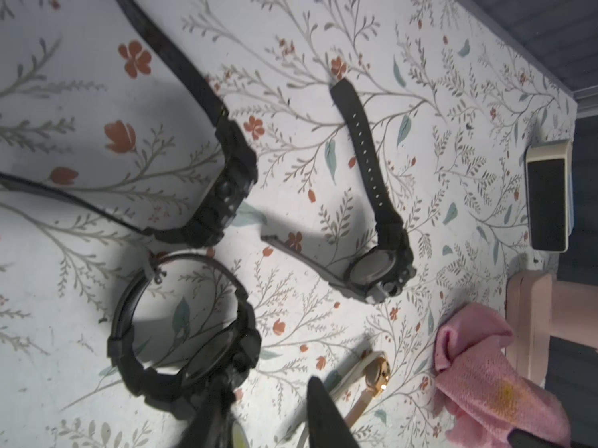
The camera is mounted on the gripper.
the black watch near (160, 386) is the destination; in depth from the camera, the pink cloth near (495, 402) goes closer
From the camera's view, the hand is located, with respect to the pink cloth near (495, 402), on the left.
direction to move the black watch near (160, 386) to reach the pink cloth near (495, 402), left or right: right
